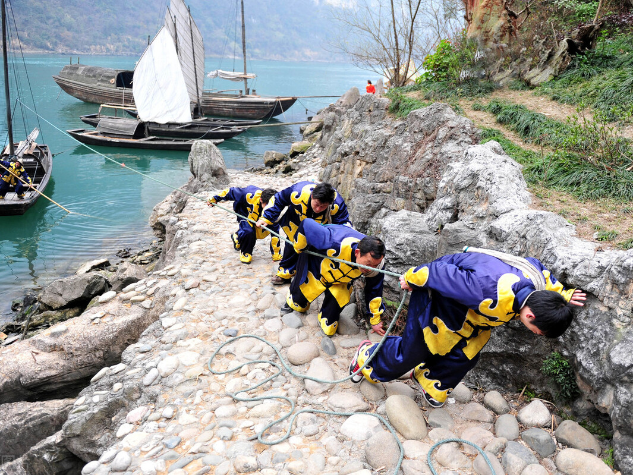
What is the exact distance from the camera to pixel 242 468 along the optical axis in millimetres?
2881

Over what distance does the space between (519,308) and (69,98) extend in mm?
38646

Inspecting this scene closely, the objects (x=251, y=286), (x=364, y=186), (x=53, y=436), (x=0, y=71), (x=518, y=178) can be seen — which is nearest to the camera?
(x=53, y=436)

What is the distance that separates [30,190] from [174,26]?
1404cm

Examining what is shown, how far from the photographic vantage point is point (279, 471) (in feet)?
9.32

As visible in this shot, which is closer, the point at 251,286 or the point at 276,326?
the point at 276,326

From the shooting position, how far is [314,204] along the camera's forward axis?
4.51 metres

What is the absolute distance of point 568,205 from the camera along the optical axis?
4.40 metres

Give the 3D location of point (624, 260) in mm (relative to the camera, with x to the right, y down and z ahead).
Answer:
(1888, 138, 2632)

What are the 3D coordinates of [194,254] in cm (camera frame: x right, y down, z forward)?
(-183, 26, 652)

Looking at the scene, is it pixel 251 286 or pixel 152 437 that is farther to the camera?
pixel 251 286

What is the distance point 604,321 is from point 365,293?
1882 mm

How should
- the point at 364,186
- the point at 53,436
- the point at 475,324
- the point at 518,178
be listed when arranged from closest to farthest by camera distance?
the point at 475,324, the point at 53,436, the point at 518,178, the point at 364,186

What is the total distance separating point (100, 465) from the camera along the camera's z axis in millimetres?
3162

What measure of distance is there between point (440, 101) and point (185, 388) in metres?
8.16

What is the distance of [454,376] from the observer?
10.2 feet

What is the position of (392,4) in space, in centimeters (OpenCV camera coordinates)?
(227, -695, 1294)

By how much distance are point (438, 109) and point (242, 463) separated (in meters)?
6.10

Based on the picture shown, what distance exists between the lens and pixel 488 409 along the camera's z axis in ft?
10.7

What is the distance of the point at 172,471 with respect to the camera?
9.64ft

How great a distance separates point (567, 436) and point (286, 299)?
285 centimetres

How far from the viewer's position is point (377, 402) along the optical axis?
3370 millimetres

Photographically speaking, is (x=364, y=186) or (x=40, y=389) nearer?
(x=40, y=389)
